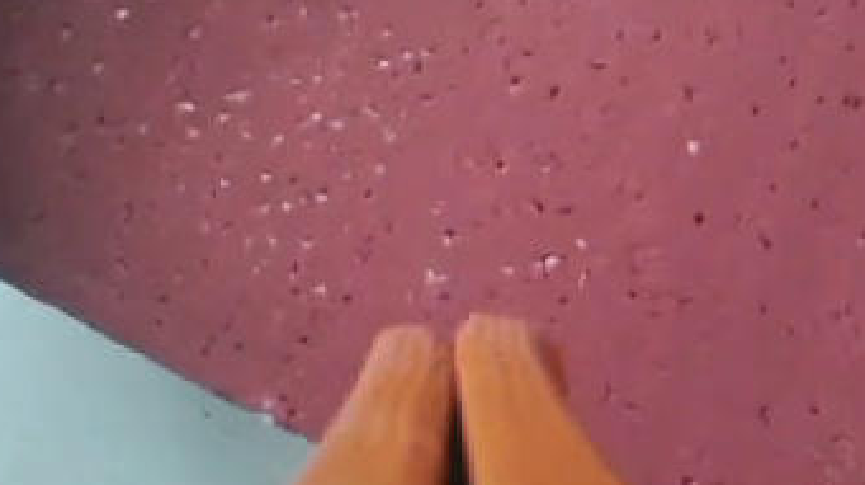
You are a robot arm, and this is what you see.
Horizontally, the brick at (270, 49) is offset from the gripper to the left.
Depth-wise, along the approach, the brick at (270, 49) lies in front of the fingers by 11.2 centimetres.
